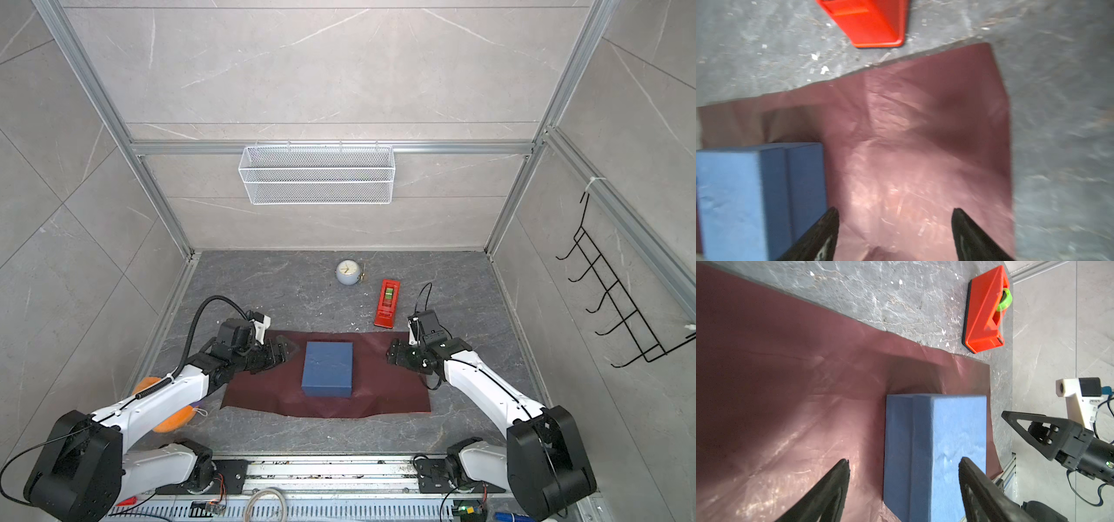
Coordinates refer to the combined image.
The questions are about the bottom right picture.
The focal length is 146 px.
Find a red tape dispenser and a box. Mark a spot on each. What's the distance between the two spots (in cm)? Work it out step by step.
Red tape dispenser: at (985, 313), depth ~ 29.6 cm
Box: at (935, 452), depth ~ 13.4 cm
Gap in the image plane ~ 23.7 cm
Depth gap = 29.6 - 13.4 = 16.2 cm
Straight-line distance = sqrt(gap in the image plane**2 + depth gap**2) = sqrt(23.7**2 + 16.2**2) = 28.7 cm
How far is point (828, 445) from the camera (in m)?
0.14
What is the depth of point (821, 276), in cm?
13.8
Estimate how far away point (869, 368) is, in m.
0.17
